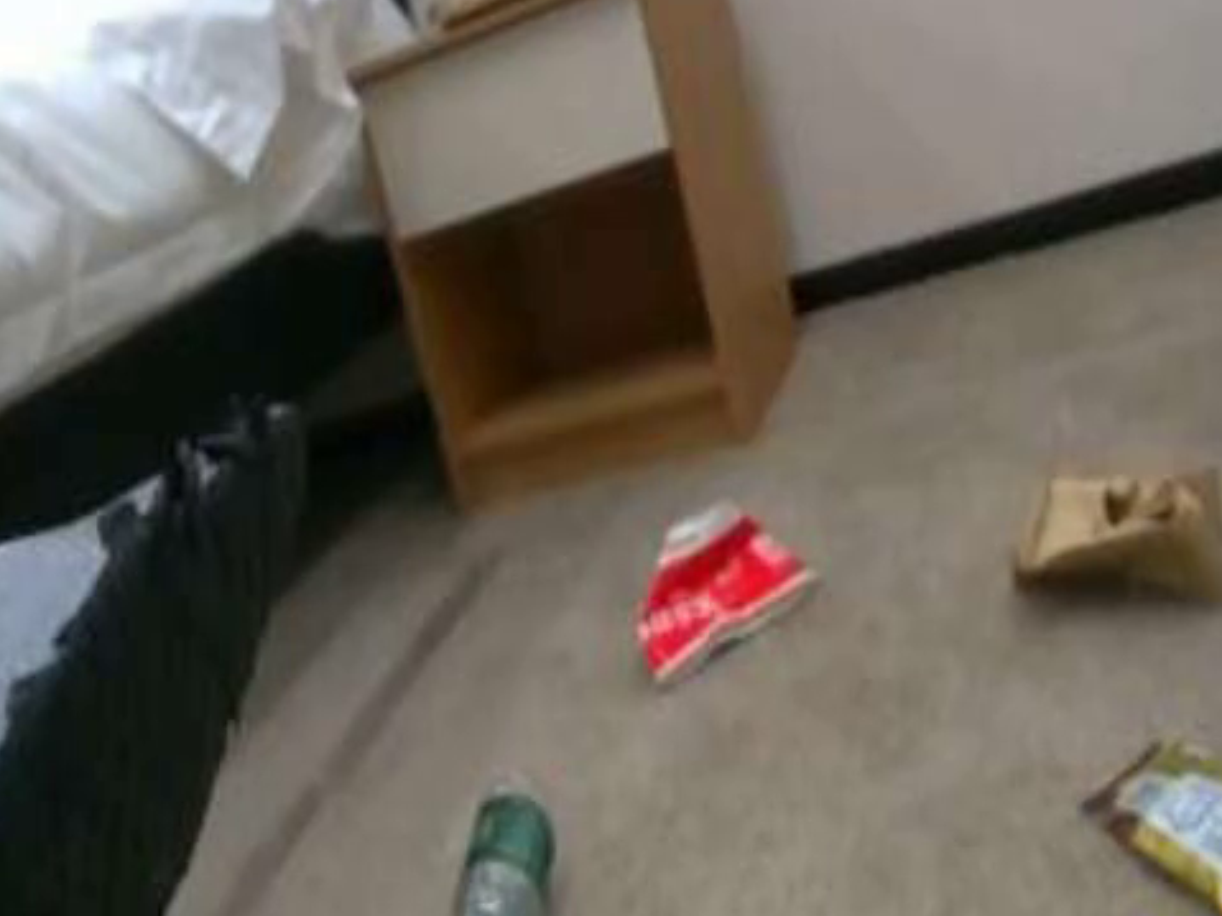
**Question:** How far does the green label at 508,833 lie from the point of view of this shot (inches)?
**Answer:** about 32.9 inches

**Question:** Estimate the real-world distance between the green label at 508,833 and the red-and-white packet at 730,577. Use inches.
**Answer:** about 13.4 inches

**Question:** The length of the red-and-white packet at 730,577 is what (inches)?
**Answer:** about 5.6 inches

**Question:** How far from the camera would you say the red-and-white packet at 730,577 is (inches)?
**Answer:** about 44.0 inches

